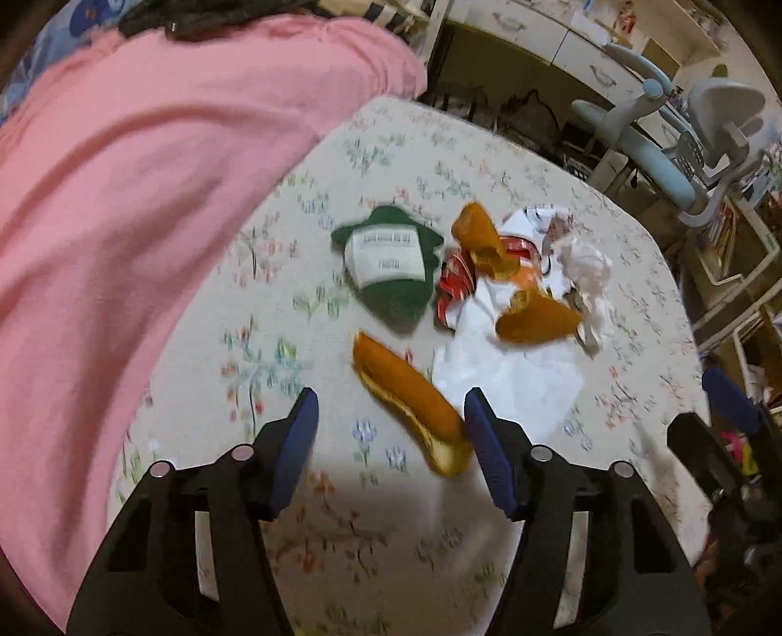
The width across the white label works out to 3.8 cm.
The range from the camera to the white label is 14.3 cm.
